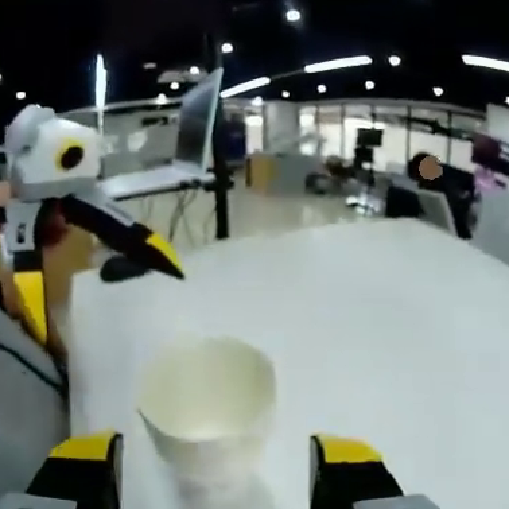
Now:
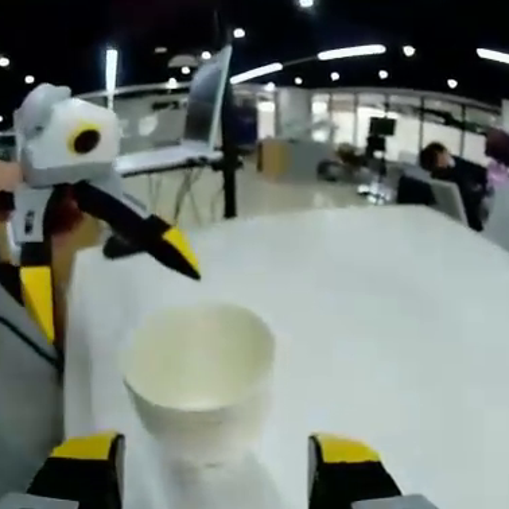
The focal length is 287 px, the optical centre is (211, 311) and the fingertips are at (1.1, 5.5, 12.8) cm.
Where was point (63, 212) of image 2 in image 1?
[52, 227]
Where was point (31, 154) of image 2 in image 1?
[21, 170]
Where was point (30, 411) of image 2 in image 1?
[36, 434]
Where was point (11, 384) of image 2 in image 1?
[17, 409]
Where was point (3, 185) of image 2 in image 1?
out of view
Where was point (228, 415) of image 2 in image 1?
[234, 444]
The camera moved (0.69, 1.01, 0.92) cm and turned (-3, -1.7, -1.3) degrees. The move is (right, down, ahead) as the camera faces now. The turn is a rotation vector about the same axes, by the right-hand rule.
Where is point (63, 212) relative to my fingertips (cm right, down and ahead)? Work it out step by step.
In image 1: (52, 227)
Lens distortion: too large to triangulate
Estimated depth ≈ 22.1 cm
Right of the camera ≈ -13.3 cm
Down from the camera ≈ -8.9 cm
From the fingertips = (right, down, depth) - fingertips = (-13.3, -8.9, 22.1) - (1.1, 5.5, 12.8) = (-14.4, -14.4, 9.3) cm
Between the fingers? no
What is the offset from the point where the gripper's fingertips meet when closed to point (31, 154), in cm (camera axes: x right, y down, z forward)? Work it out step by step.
In image 1: (21, 170)
Lens distortion: too large to triangulate
Estimated depth ≈ 15.7 cm
Right of the camera ≈ -13.3 cm
Down from the camera ≈ -11.7 cm
From the fingertips = (right, down, depth) - fingertips = (-13.3, -11.7, 15.7) - (1.1, 5.5, 12.8) = (-14.4, -17.2, 2.9) cm
Between the fingers? no
